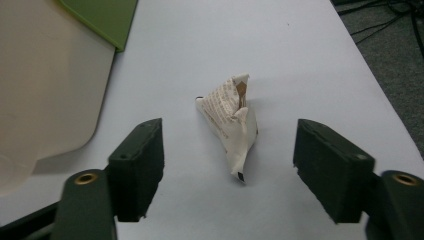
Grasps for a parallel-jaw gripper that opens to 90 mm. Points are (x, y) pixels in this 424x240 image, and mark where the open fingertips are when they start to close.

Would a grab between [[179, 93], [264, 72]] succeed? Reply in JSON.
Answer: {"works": false, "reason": "slips"}

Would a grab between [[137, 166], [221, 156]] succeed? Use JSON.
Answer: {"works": false, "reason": "finger_hits_object"}

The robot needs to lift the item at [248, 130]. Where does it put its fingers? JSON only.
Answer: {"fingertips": [[189, 138], [274, 126]]}

